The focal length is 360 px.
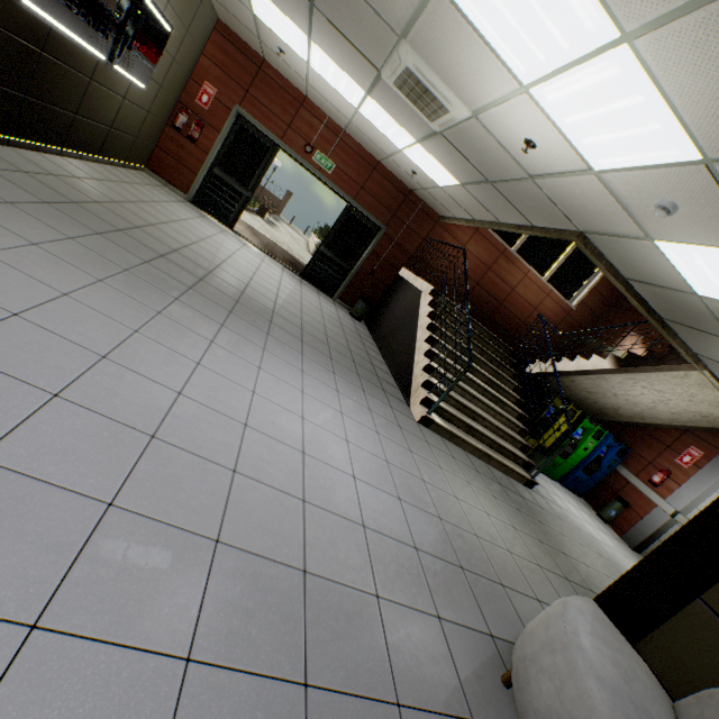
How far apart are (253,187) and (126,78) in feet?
10.6

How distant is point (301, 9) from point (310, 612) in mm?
6042

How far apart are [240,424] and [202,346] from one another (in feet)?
3.20

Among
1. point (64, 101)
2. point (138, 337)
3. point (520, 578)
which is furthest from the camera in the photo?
point (64, 101)

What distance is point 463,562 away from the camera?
2980 millimetres

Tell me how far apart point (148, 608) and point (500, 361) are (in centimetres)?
725

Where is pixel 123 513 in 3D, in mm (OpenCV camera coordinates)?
(-1033, 675, 1570)

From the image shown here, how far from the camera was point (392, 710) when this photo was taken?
1.61 meters

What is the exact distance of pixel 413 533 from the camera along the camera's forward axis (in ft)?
9.43

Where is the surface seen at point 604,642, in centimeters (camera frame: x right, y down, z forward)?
(134, 154, 196)

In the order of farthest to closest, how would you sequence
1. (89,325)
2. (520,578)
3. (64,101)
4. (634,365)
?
(634,365)
(64,101)
(520,578)
(89,325)

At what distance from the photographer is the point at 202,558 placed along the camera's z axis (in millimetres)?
1629

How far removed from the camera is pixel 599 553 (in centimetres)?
571

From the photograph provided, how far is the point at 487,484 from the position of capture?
500 cm

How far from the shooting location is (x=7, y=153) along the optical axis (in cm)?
398

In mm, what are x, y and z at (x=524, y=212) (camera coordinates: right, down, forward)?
(2391, -2130, 5223)

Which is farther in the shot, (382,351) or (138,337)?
(382,351)

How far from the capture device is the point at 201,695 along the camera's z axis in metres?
1.24

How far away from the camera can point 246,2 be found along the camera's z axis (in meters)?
5.30

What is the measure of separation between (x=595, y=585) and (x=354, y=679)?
430 centimetres

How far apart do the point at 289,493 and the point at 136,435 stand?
96 centimetres

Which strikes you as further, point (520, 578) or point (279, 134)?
point (279, 134)

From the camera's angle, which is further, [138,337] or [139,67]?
[139,67]
